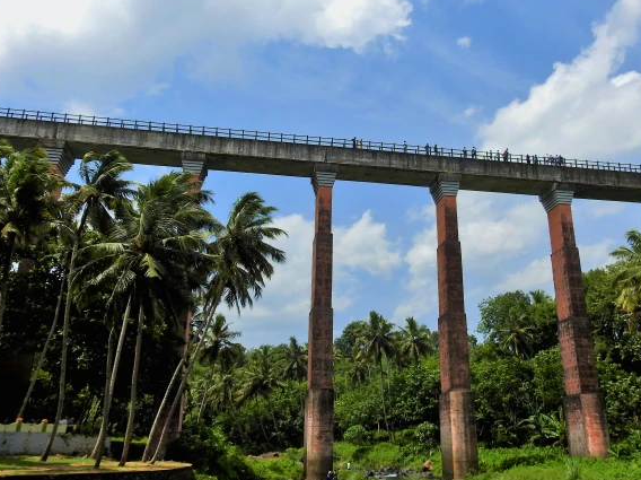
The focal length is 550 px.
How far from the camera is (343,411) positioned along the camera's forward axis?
54.6 meters

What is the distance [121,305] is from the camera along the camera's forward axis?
23.4 m

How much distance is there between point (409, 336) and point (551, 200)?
2678 centimetres

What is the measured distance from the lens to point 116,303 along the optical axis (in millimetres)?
23254

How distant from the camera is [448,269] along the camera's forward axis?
102 feet

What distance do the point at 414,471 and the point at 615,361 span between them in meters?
15.6

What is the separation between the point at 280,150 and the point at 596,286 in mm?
28076

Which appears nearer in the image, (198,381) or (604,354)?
(604,354)

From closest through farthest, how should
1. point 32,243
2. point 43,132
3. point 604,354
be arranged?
point 32,243 → point 43,132 → point 604,354

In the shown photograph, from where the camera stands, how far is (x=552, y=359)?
1534 inches

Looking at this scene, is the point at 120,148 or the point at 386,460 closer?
the point at 120,148

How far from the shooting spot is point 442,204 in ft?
107

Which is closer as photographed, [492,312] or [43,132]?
[43,132]

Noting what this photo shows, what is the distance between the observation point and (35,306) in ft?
89.3

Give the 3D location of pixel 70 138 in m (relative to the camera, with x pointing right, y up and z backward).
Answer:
(-13.44, 5.49, -30.40)

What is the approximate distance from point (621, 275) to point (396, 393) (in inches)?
983

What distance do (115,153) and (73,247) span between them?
5.20 m

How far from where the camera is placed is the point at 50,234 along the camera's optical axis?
23467mm

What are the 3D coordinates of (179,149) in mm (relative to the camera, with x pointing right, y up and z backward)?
(-7810, 5046, -31188)

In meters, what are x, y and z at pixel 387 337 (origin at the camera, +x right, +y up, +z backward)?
(6.64, -9.53, -54.68)

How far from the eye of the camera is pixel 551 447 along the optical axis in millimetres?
32062

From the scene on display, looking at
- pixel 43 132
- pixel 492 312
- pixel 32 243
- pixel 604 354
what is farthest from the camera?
pixel 492 312

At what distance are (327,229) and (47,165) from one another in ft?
49.2
